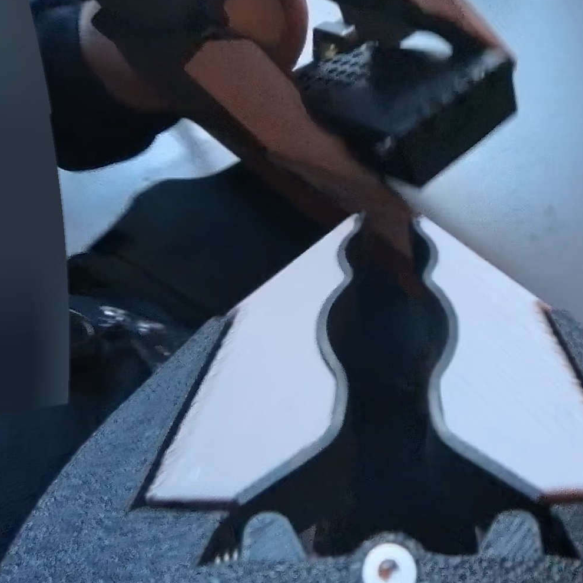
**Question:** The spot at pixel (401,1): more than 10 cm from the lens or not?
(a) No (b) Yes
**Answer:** b

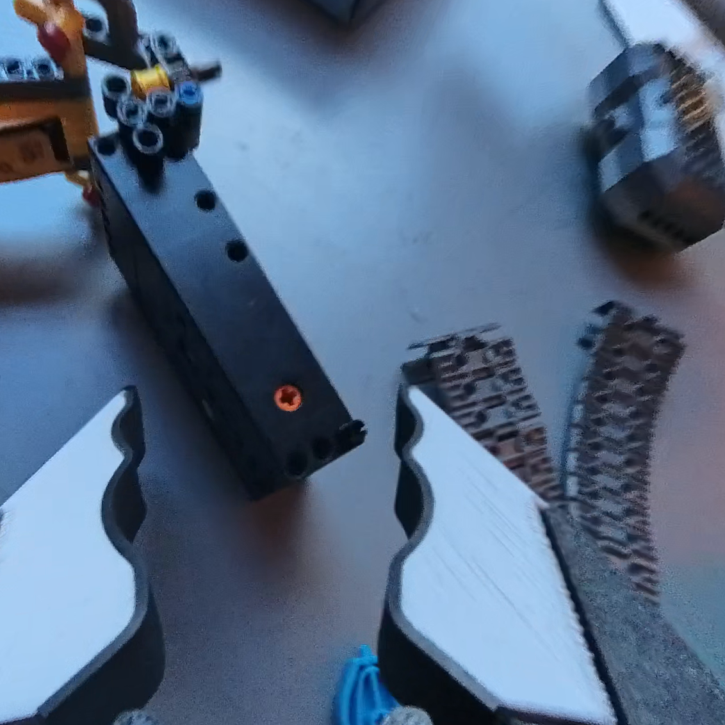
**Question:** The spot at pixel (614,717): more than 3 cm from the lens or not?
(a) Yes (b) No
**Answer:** a

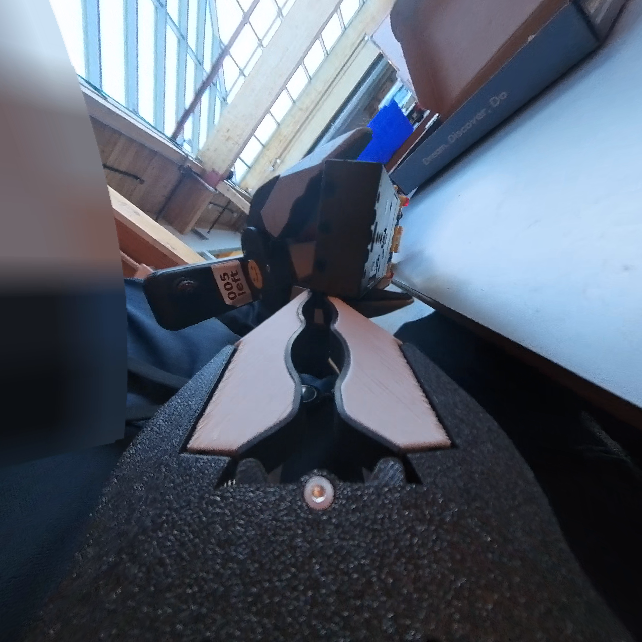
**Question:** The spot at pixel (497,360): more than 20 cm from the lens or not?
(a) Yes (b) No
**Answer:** b

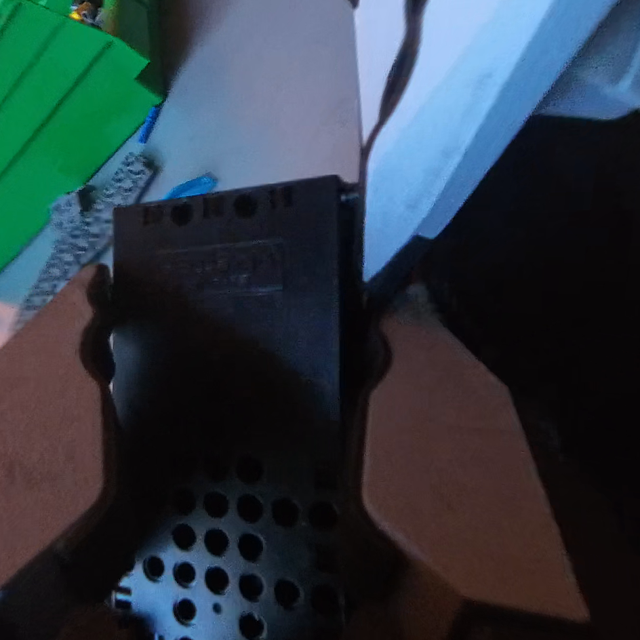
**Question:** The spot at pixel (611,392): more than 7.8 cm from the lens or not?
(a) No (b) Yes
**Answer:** b

